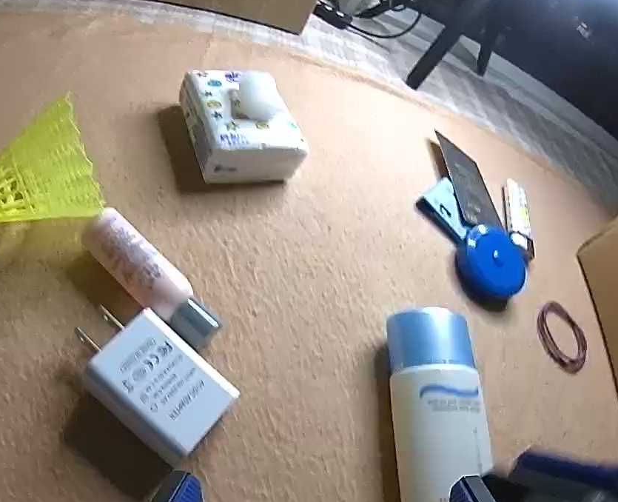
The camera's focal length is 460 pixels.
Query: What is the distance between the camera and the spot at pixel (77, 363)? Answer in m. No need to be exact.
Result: 0.16 m
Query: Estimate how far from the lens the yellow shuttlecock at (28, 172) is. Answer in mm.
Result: 156 mm
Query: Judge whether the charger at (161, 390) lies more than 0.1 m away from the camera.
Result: yes
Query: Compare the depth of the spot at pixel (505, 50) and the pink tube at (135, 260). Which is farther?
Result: the spot at pixel (505, 50)
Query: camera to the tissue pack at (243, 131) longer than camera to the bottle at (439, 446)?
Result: yes
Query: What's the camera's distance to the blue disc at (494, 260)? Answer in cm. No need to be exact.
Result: 27 cm
